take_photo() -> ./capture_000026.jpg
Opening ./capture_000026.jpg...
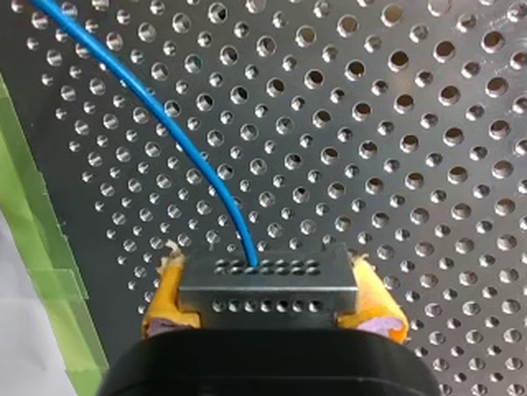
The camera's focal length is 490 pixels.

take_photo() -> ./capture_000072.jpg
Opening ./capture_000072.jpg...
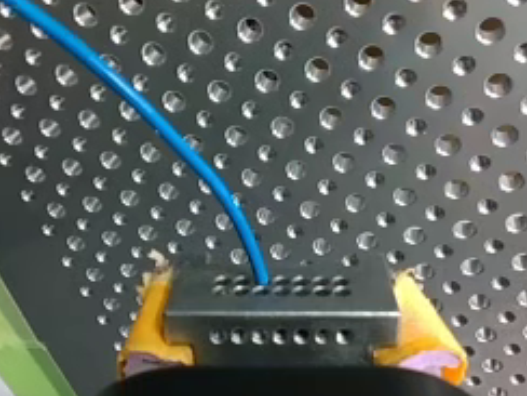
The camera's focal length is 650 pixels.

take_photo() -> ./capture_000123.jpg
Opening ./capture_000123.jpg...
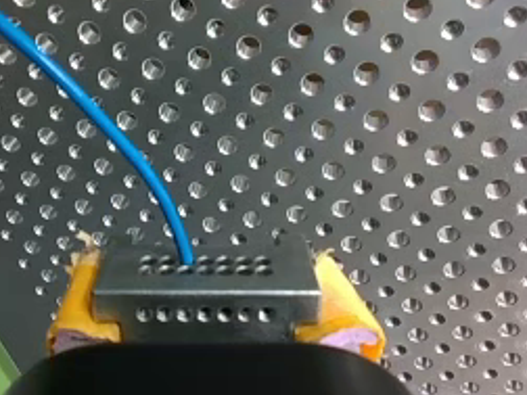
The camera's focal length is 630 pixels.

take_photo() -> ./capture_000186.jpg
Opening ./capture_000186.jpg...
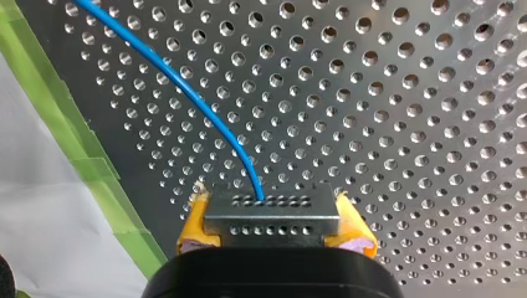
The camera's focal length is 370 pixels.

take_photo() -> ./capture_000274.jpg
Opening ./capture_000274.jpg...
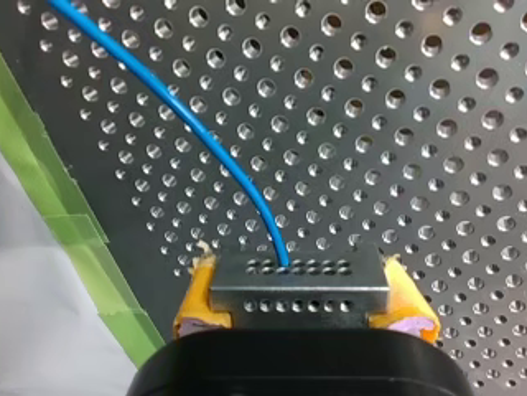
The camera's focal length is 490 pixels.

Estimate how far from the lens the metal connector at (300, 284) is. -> About 11.2 cm
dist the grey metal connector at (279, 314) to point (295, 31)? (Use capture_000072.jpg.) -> About 15.1 cm
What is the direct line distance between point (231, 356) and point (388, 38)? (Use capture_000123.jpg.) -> About 17.8 cm
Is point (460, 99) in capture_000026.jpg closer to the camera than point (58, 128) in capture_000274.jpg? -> Yes
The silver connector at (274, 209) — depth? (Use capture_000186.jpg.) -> About 11.5 cm
